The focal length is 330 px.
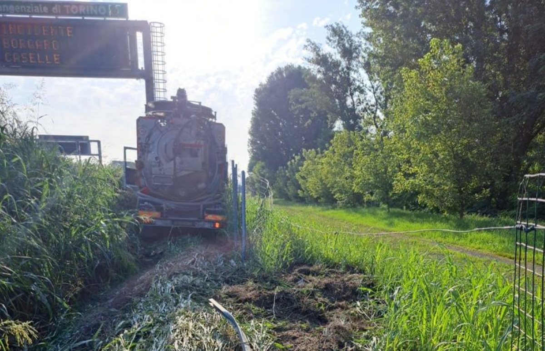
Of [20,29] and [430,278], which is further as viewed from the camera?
[20,29]

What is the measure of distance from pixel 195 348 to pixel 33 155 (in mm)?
2851

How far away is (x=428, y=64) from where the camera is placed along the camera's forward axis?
389 inches

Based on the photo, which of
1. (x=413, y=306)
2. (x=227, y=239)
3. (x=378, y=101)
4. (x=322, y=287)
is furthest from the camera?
(x=378, y=101)

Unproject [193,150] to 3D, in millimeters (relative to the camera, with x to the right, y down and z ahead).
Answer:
(-1617, -505, 6781)

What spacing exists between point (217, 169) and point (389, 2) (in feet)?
40.9

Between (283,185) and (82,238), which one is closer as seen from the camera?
(82,238)

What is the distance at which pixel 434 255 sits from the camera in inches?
207

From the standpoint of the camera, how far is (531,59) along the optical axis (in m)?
11.0

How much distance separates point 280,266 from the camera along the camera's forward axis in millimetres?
3838

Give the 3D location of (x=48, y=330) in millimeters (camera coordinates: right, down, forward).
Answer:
(-1764, 1220, 2615)

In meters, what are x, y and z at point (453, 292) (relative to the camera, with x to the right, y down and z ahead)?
(1.31, 0.85, 2.40)

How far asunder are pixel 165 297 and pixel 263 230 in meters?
2.14

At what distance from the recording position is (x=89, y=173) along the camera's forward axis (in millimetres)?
4812

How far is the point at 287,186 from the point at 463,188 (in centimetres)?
1983

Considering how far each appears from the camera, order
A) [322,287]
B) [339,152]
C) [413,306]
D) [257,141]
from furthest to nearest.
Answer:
[257,141] > [339,152] > [322,287] > [413,306]

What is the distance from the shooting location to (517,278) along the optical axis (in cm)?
349

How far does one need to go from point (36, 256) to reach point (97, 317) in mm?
729

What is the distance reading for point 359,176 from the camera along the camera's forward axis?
47.7 feet

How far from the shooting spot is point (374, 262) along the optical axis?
3.56 meters

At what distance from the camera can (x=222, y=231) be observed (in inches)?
245

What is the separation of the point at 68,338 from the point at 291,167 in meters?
26.5

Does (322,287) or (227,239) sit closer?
(322,287)
